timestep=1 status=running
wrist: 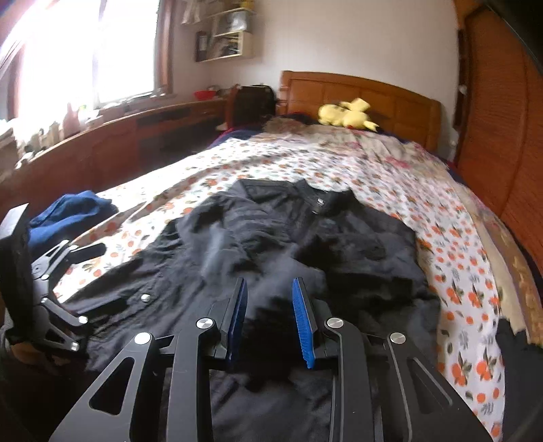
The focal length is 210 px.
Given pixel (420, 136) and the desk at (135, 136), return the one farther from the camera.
pixel (420, 136)
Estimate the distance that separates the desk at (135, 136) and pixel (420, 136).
215.1 cm
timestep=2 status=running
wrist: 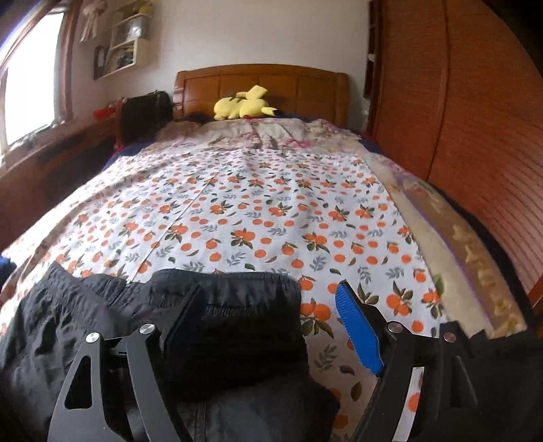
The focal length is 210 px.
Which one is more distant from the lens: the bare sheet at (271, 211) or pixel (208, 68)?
pixel (208, 68)
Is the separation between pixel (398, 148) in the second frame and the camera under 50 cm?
no
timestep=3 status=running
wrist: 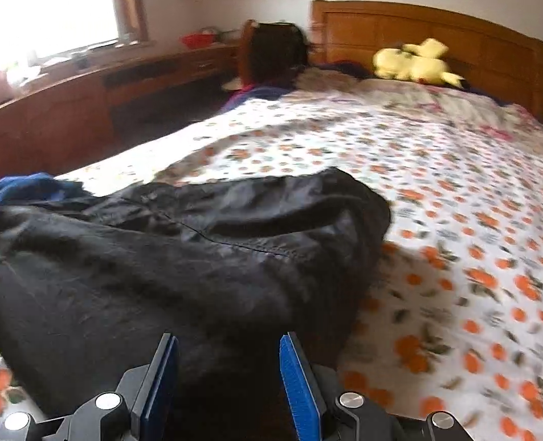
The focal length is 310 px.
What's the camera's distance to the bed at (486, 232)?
39.7 cm
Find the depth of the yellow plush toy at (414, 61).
137.8 cm
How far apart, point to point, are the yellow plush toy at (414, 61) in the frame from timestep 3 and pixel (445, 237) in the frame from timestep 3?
141.8 cm
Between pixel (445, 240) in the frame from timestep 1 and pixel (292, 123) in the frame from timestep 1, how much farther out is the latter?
105.5 cm
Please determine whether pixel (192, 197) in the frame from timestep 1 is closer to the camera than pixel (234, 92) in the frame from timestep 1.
yes
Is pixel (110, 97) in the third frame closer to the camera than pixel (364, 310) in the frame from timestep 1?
no
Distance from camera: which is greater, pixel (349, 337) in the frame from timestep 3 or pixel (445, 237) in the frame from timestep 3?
pixel (445, 237) in the frame from timestep 3
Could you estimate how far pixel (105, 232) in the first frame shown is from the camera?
39.8 cm
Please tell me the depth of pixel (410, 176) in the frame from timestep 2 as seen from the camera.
56.5 cm
